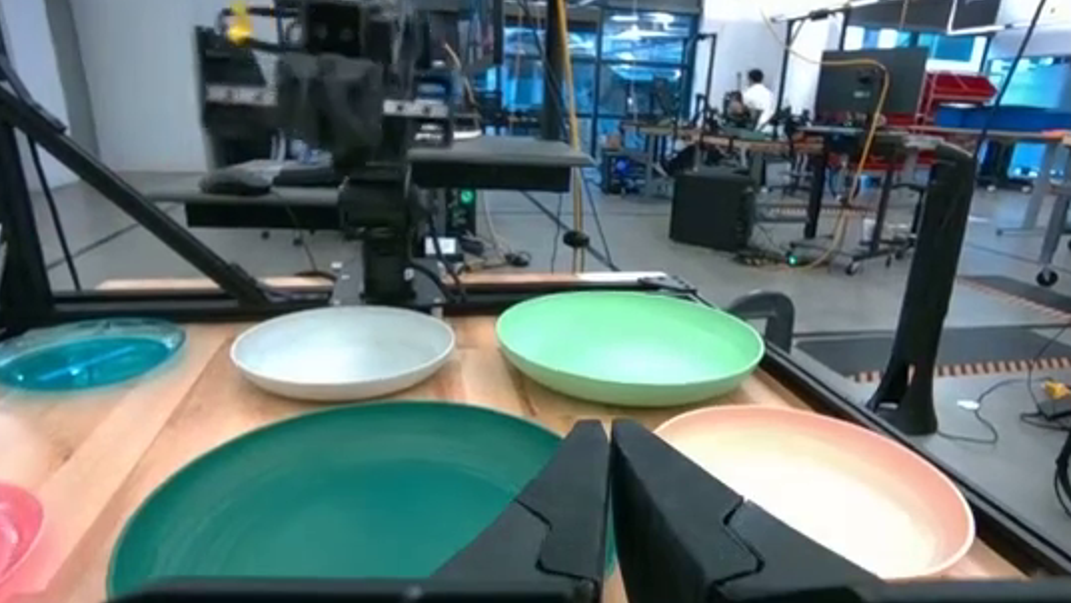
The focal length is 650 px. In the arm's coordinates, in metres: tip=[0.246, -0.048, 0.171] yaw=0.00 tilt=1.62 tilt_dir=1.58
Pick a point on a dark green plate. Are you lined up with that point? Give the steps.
Dark green plate: at (336, 498)
Going straight down, the gripper lands: below the image
Gap right in the image ~ -0.138 m
Gap up in the image ~ 0.252 m
Image right, in the arm's axes = (cos(yaw), sin(yaw)) = (cos(0.00), sin(0.00)) = (1.000, 0.000)
Image up, in the arm's axes = (-sin(yaw), cos(yaw)) = (0.000, 1.000)
Move = gap right * image right + gap up * image up = -0.138 * (1.000, 0.000) + 0.252 * (0.000, 1.000) = (-0.138, 0.252) m
New position = tip + move = (0.246, -0.048) + (-0.138, 0.252) = (0.108, 0.204) m
Length of the move = sqrt((-0.138)**2 + 0.252**2) = 0.287 m
Lined up (within 0.02 m)? 0.287 >= 0.02, so no
